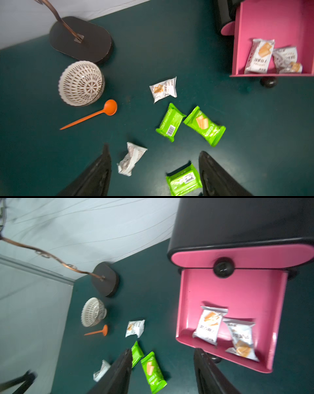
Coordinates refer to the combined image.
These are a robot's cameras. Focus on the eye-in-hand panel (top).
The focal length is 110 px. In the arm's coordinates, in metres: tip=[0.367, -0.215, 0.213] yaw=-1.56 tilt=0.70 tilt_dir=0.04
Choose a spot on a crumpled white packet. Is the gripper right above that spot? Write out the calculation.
Crumpled white packet: pixel (131, 159)
Going straight down, the gripper lands at: (157, 133)
Error right in the picture ≈ -0.061 m
Error up in the picture ≈ -0.051 m
Picture right, in the arm's axes = (cos(yaw), sin(yaw)) = (cos(-1.56), sin(-1.56)) = (0.011, -1.000)
Picture up, in the arm's axes = (-sin(yaw), cos(yaw)) = (1.000, 0.011)
Move = error right × picture right + error up × picture up = -0.061 × (0.011, -1.000) + (-0.051) × (1.000, 0.011) = (-0.052, 0.060) m
New position = tip + move = (0.367, -0.215) + (-0.052, 0.060) = (0.315, -0.155) m
Length of the move = √((-0.052)² + 0.060²) = 0.079 m
Lined up (within 0.02 m)? 0.079 ≥ 0.02, so no
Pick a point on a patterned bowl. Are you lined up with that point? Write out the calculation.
Patterned bowl: pixel (81, 82)
Going straight down, the gripper lands at: (157, 133)
Error right in the picture ≈ -0.208 m
Error up in the picture ≈ 0.126 m
Picture right, in the arm's axes = (cos(yaw), sin(yaw)) = (cos(-1.56), sin(-1.56)) = (0.011, -1.000)
Picture up, in the arm's axes = (-sin(yaw), cos(yaw)) = (1.000, 0.011)
Move = error right × picture right + error up × picture up = -0.208 × (0.011, -1.000) + 0.126 × (1.000, 0.011) = (0.124, 0.209) m
New position = tip + move = (0.367, -0.215) + (0.124, 0.209) = (0.491, -0.006) m
Length of the move = √(0.124² + 0.209²) = 0.243 m
Lined up (within 0.02 m)? 0.243 ≥ 0.02, so no
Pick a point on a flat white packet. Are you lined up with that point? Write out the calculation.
Flat white packet: pixel (163, 89)
Going straight down, the gripper lands at: (157, 133)
Error right in the picture ≈ 0.018 m
Error up in the picture ≈ 0.109 m
Picture right, in the arm's axes = (cos(yaw), sin(yaw)) = (cos(-1.56), sin(-1.56)) = (0.011, -1.000)
Picture up, in the arm's axes = (-sin(yaw), cos(yaw)) = (1.000, 0.011)
Move = error right × picture right + error up × picture up = 0.018 × (0.011, -1.000) + 0.109 × (1.000, 0.011) = (0.109, -0.017) m
New position = tip + move = (0.367, -0.215) + (0.109, -0.017) = (0.476, -0.232) m
Length of the move = √(0.109² + (-0.017)²) = 0.110 m
Lined up (within 0.02 m)? 0.110 ≥ 0.02, so no
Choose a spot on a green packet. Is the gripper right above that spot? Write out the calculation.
Green packet: pixel (184, 181)
Going straight down, the gripper lands at: (157, 133)
Error right in the picture ≈ 0.062 m
Error up in the picture ≈ -0.098 m
Picture right, in the arm's axes = (cos(yaw), sin(yaw)) = (cos(-1.56), sin(-1.56)) = (0.011, -1.000)
Picture up, in the arm's axes = (-sin(yaw), cos(yaw)) = (1.000, 0.011)
Move = error right × picture right + error up × picture up = 0.062 × (0.011, -1.000) + (-0.098) × (1.000, 0.011) = (-0.097, -0.063) m
New position = tip + move = (0.367, -0.215) + (-0.097, -0.063) = (0.270, -0.278) m
Length of the move = √((-0.097)² + (-0.063)²) = 0.116 m
Lined up (within 0.02 m)? 0.116 ≥ 0.02, so no
